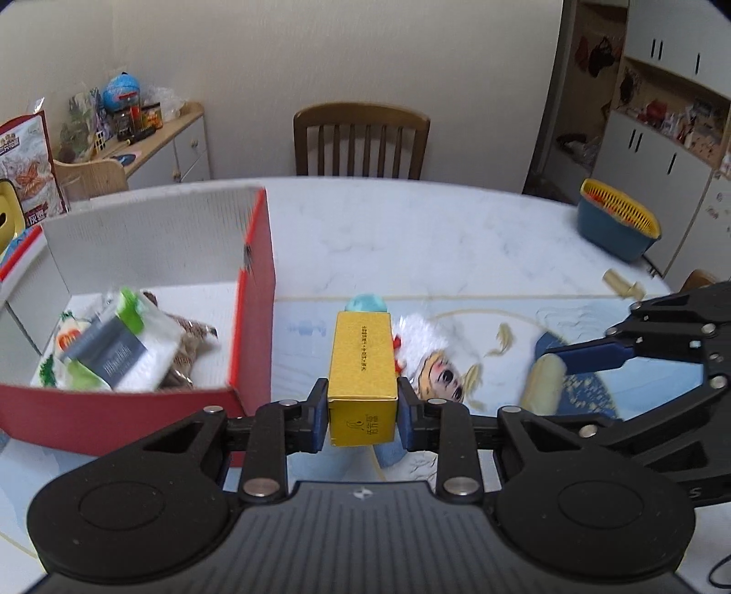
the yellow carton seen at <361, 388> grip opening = 2.8 cm
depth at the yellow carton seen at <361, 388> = 13.4 cm
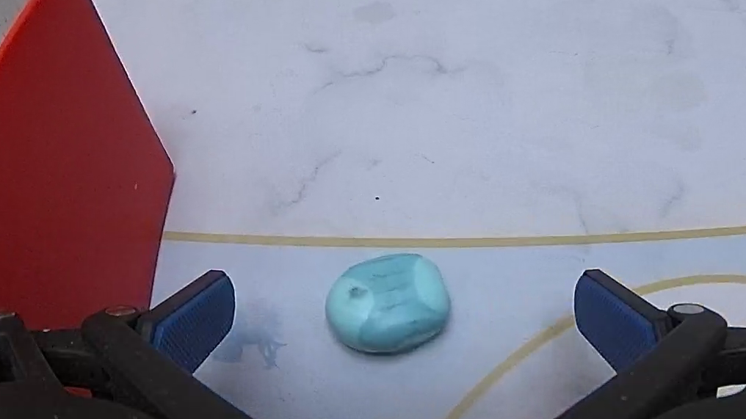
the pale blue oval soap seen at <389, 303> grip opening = 3.8 cm
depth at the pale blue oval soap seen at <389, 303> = 16.2 cm
